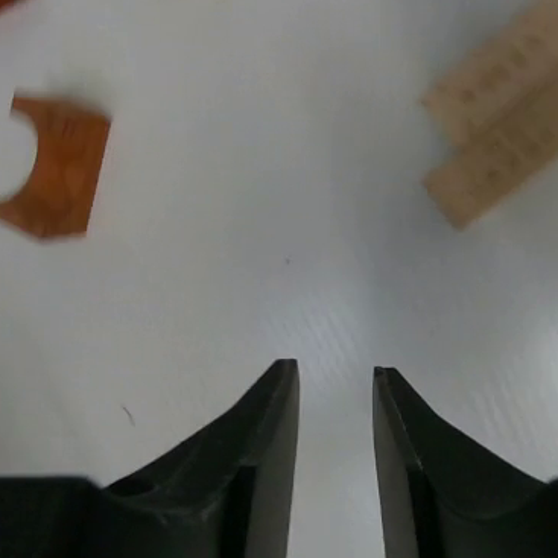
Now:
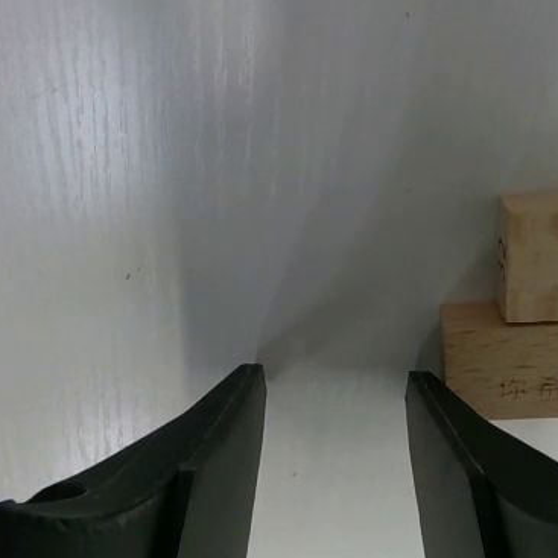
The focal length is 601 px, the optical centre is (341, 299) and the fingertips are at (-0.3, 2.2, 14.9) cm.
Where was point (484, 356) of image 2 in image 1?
[452, 179]
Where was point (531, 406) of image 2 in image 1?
[491, 192]
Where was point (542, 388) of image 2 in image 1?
[490, 179]
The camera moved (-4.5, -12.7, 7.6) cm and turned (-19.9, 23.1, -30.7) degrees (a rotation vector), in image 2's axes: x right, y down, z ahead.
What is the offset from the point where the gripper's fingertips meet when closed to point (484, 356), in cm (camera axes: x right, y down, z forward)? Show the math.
Same point in image 1: (452, 179)
Lens distortion: small
Without the rotation = (452, 179) rotated by (19.9, -23.1, 30.7) degrees = (327, -34)
Parallax in y = -34 - 356 = -390 px
Pixels from centre = -34 - 299 = -333 px
Depth = (focal length * move down - pixels from centre * move ahead) / parallax = (601 * (-12.7) - (-333) * 7.6) / (-390) = (-7632.7 - (-2530.8)) / (-390) = -5101.9 / (-390) = 13.1 cm
Right of the camera = (x - centre x) * depth / focal length = (484 - 341) * 13.1 / 601 = 3.1 cm
Down from the camera = (y - centre y) * depth / focal length = (356 - 299) * 13.1 / 601 = 1.2 cm
From the fingertips = (right, down, depth) - fingertips = (3.1, 1.2, 13.1) - (-0.3, 2.2, 14.9) = (3.4, -1.0, -1.8) cm
Would closing now pinch that exact spot? no
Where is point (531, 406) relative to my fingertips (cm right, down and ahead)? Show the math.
Same point in image 1: (491, 192)
Lens distortion: small
Without the rotation = (491, 192) rotated by (19.9, -23.1, 30.7) degrees = (352, 7)
Parallax in y = 7 - 406 = -399 px
Pixels from centre = 7 - 299 = -292 px
Depth = (focal length * move down - pixels from centre * move ahead) / parallax = (601 * (-12.7) - (-292) * 7.6) / (-399) = (-7632.7 - (-2219.2)) / (-399) = -5413.5 / (-399) = 13.6 cm
Right of the camera = (x - centre x) * depth / focal length = (531 - 341) * 13.6 / 601 = 4.3 cm
Down from the camera = (y - centre y) * depth / focal length = (406 - 299) * 13.6 / 601 = 2.4 cm
From the fingertips = (right, down, depth) - fingertips = (4.3, 2.4, 13.6) - (-0.3, 2.2, 14.9) = (4.6, 0.2, -1.3) cm
Would closing now pinch that exact spot? maybe
